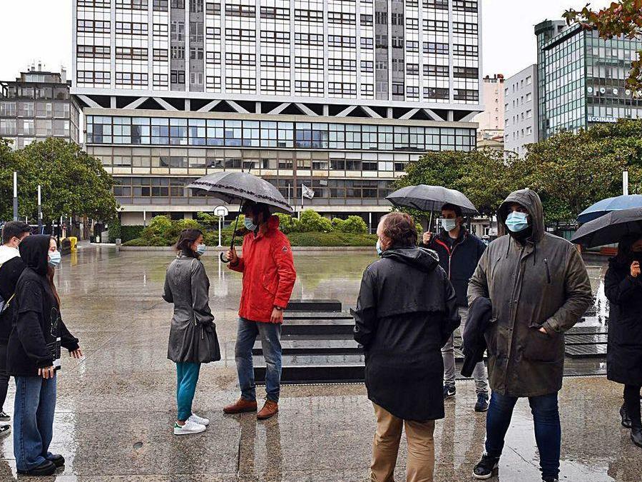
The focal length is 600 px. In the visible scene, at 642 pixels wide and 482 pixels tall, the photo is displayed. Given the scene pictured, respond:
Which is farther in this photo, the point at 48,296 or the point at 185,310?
the point at 185,310

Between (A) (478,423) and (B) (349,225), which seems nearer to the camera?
(A) (478,423)

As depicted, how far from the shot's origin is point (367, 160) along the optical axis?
73527mm

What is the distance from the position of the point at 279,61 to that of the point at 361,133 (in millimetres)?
12925

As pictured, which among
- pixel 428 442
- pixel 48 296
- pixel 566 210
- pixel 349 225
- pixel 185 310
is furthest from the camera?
pixel 349 225

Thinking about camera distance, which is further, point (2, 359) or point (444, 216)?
point (444, 216)

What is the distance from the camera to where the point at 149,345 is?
8635mm

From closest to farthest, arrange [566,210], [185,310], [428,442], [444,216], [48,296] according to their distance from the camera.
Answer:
[428,442] < [48,296] < [185,310] < [444,216] < [566,210]

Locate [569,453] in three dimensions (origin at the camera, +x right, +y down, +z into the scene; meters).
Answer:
(1.87, 1.60, 4.60)

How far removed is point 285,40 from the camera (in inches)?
2732

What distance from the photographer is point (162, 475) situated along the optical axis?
409 centimetres

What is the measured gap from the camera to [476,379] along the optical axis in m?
5.65

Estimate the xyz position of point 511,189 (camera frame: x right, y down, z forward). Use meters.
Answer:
(11.83, -3.19, 37.84)

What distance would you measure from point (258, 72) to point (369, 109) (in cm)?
1424

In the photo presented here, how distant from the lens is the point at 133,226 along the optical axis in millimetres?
56032

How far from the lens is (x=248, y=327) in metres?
5.31

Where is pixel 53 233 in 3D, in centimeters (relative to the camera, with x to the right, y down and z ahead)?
(-2139, -63, 4735)

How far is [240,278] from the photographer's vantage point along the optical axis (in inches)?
808

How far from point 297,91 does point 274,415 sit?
6741 centimetres

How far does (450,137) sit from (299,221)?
34249 millimetres

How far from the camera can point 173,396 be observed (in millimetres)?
5974

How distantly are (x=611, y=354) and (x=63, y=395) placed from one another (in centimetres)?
512

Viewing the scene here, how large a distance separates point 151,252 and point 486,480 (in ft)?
130
